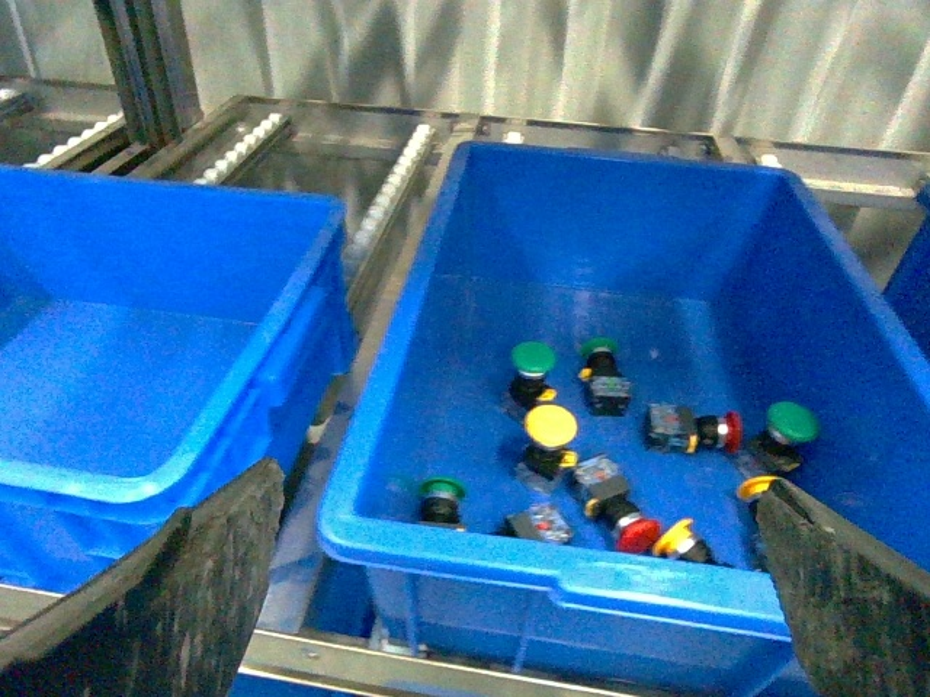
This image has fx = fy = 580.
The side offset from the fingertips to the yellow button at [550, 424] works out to 6.2 centimetres right.
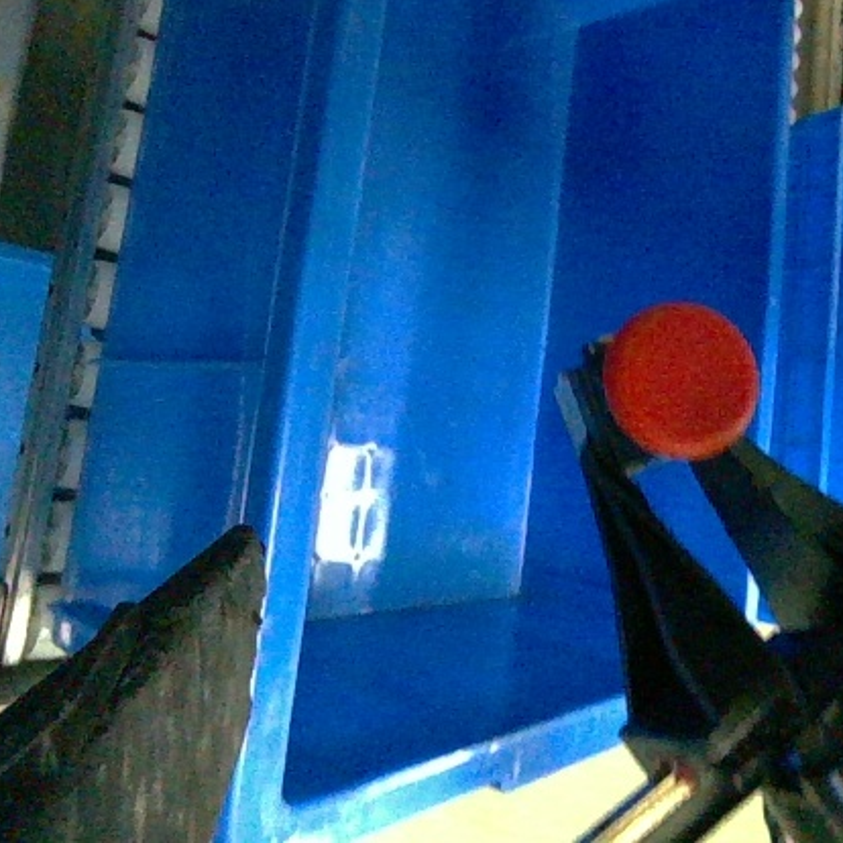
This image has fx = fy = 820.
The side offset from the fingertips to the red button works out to 3.4 centimetres right.
